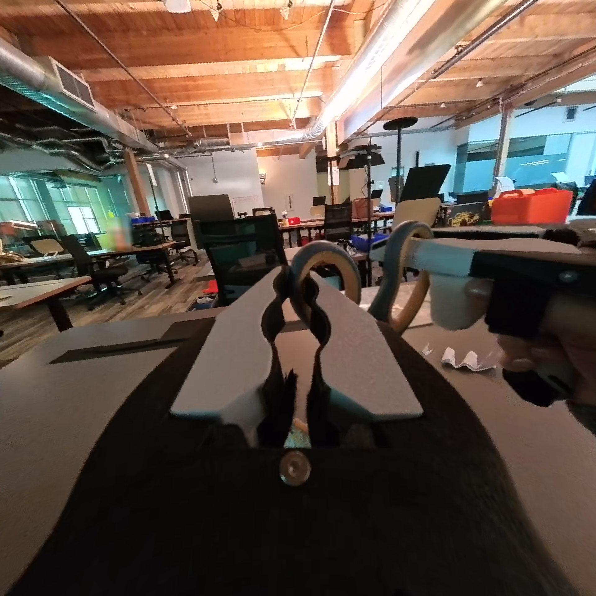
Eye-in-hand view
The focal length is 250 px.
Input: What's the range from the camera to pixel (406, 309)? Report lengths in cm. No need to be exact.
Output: Roughly 17 cm from the viewpoint.
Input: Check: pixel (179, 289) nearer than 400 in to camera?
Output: Yes
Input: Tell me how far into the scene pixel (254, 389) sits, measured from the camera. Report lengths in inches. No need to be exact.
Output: I'd estimate 3 in.
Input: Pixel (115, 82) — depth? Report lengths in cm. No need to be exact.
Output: The camera is 437 cm from pixel (115, 82).
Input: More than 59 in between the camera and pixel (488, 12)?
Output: Yes
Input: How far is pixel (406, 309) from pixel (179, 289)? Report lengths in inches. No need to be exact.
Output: Somewhere around 168 in.
